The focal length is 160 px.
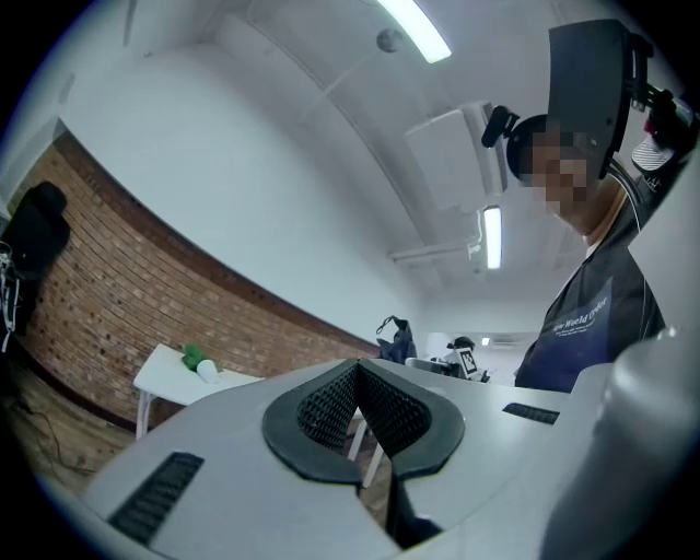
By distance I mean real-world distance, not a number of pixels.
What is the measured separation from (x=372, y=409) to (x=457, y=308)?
156.80 inches

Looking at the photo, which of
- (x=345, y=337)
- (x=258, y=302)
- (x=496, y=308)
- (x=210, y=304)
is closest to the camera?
(x=210, y=304)

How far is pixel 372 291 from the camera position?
7.496 feet

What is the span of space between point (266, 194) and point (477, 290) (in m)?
4.08

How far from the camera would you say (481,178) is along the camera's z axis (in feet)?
3.99

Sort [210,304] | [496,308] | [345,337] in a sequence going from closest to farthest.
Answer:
1. [210,304]
2. [345,337]
3. [496,308]

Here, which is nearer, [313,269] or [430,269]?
[313,269]

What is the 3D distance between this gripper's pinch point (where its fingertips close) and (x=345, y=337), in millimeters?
2025

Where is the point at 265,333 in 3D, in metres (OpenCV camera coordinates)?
(-0.773, 0.463, 1.298)

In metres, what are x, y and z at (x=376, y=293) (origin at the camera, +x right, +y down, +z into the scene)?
(0.317, 0.201, 2.356)

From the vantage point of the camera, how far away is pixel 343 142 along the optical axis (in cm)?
162.7

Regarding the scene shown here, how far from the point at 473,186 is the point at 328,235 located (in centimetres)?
158.6

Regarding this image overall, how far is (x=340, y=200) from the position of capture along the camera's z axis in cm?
192.5

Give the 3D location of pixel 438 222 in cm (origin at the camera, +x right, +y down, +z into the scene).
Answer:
(128.8, -88.5, 233.9)

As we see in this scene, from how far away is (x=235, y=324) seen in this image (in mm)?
1119

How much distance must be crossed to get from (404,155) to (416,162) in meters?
0.17

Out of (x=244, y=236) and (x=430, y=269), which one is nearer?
(x=244, y=236)

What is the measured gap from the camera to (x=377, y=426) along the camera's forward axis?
79mm

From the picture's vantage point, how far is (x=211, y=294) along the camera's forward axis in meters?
1.00

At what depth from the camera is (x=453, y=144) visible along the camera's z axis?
3.502 ft

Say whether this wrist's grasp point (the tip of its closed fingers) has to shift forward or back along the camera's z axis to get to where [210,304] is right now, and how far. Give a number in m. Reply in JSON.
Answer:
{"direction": "forward", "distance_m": 0.882}

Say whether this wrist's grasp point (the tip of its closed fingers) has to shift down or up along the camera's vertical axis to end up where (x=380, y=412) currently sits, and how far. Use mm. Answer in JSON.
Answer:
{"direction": "down", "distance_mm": 23}

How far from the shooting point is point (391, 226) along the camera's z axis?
262.0cm

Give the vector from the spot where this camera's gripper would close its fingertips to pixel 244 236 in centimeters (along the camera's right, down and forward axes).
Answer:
(-84.1, -37.8, 99.0)

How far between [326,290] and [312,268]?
0.894 feet

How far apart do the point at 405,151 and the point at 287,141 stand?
4.423 feet

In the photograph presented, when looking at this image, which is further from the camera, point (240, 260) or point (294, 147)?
point (294, 147)
